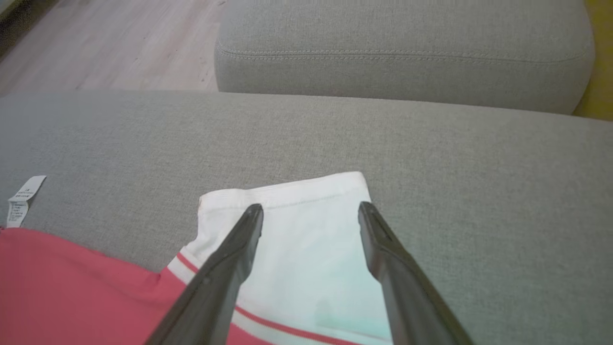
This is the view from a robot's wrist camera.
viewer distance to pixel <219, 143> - 8.9in
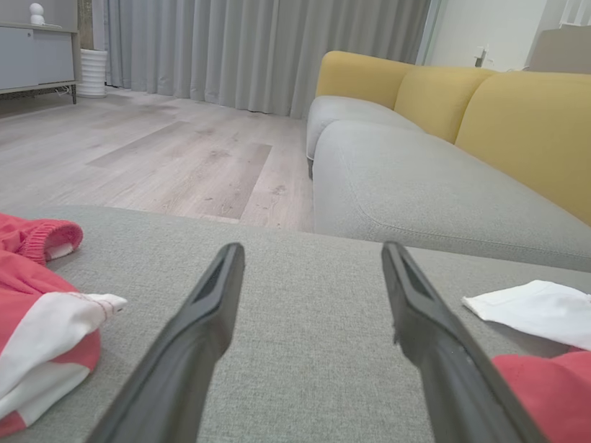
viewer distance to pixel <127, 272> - 11.7in
